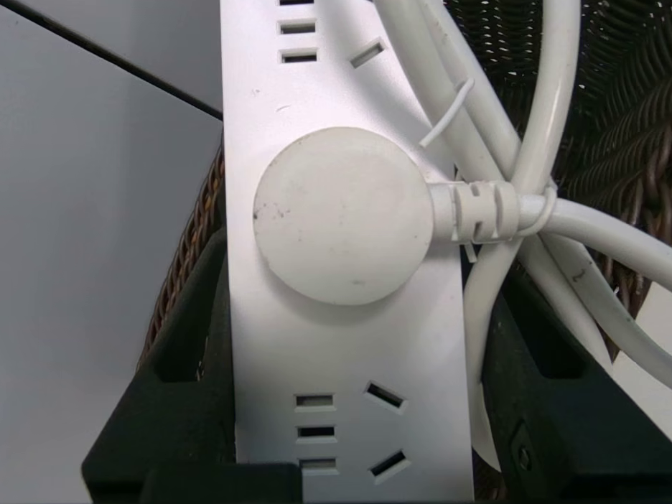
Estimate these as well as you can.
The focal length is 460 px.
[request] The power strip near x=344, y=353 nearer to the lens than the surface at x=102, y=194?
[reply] yes
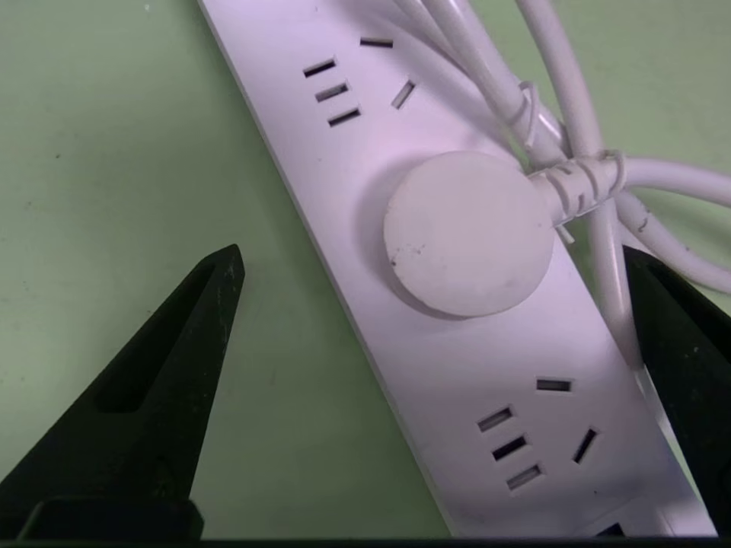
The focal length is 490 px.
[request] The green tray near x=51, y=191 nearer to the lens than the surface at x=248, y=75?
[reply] no
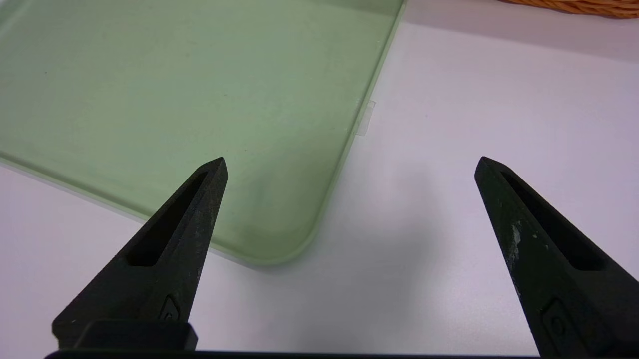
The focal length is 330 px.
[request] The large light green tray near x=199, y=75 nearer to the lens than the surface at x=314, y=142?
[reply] no
